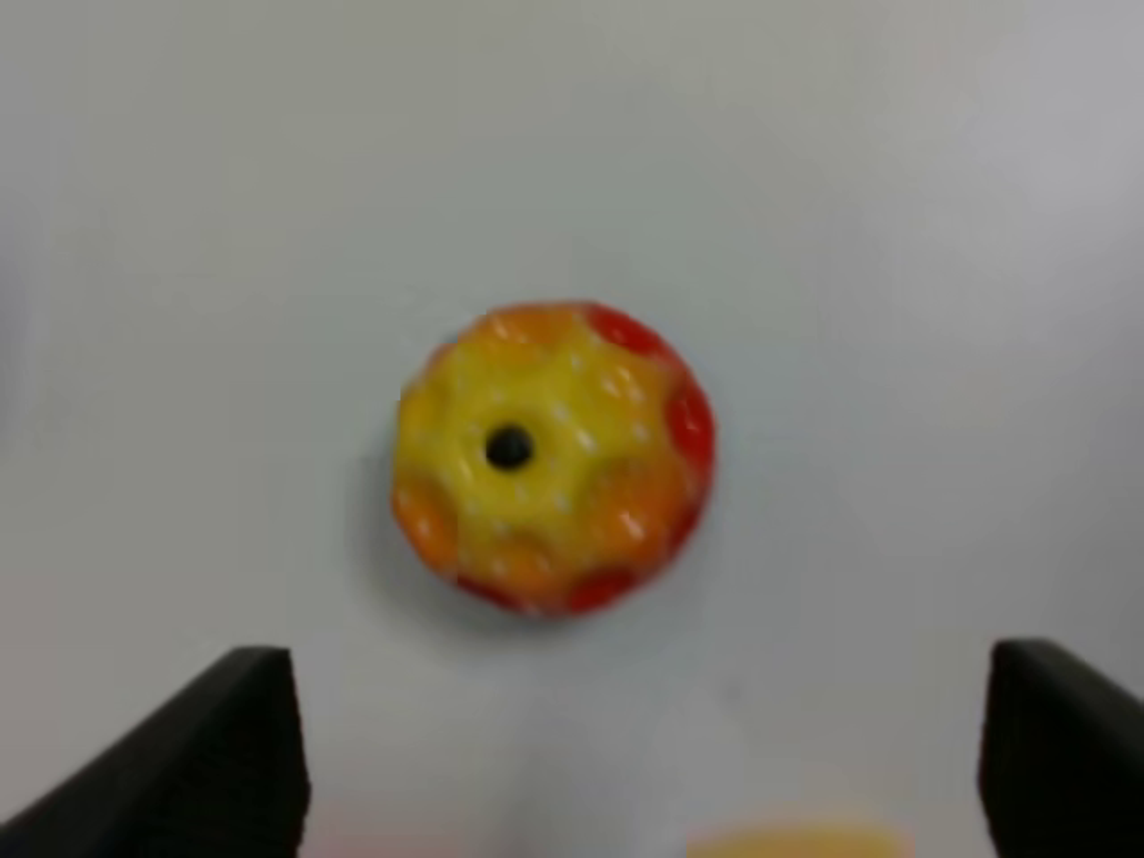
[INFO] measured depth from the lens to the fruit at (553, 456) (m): 0.201
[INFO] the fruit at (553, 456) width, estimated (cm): 6.3
